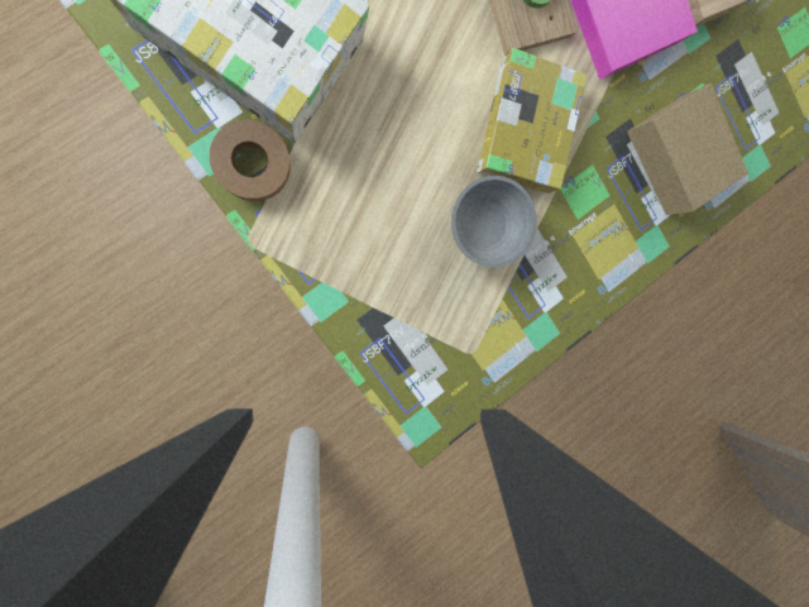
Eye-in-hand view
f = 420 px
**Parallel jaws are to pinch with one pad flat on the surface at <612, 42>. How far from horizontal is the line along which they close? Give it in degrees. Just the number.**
90

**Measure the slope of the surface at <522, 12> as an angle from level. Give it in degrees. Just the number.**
1

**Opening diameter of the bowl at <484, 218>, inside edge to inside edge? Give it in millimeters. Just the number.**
82

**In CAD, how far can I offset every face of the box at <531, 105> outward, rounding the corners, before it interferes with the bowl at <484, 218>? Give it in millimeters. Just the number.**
7

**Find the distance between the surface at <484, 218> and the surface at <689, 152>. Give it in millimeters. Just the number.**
229

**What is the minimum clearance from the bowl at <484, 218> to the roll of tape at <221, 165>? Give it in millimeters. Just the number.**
158

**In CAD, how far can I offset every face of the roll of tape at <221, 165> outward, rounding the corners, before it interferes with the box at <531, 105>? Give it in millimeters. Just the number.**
188

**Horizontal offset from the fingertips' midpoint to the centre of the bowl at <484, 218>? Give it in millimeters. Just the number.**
181

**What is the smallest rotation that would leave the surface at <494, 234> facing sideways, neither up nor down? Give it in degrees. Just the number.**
89

